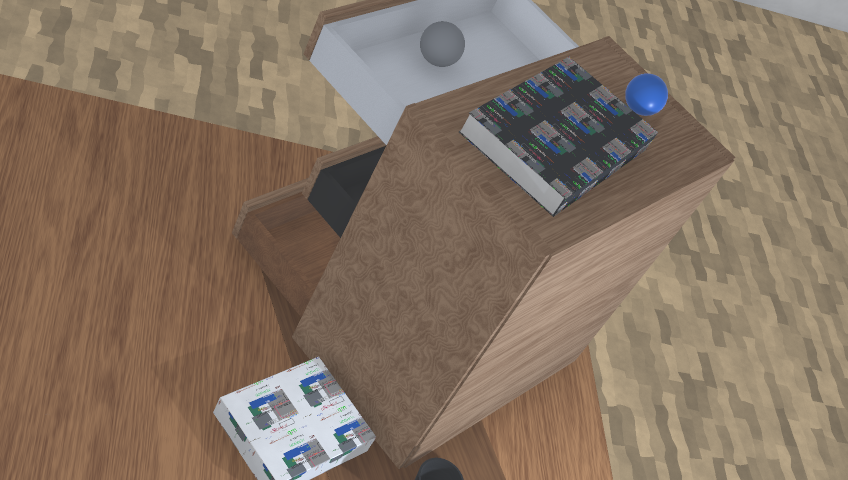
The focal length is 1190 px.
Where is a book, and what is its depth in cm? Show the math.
Location: (558, 134)
Edge pixels: (510, 89), (607, 176)
Apparent span = sqrt((607 - 510)^2 + (176 - 89)^2) = 130 px
Physical span: about 16.4 cm
Distance = focal length * physical span / apparent span = 1190 * 16.4 / 130 = 150.1 cm
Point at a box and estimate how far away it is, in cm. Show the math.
Location: (294, 423)
Edge pixels: (239, 451), (347, 397)
Apparent span = sqrt((347 - 239)^2 + (451 - 397)^2) = 121 px
Physical span: about 17.4 cm
Distance = focal length * physical span / apparent span = 1190 * 17.4 / 121 = 171.1 cm
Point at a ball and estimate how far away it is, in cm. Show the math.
Location: (646, 94)
Edge pixels: (625, 94), (667, 94)
Apparent span = 667 - 625 = 42 px
Physical span: about 5.5 cm
Distance = focal length * physical span / apparent span = 1190 * 5.5 / 42 = 155.8 cm
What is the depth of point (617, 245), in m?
1.54
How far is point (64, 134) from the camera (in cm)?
186.8
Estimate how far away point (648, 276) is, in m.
3.56
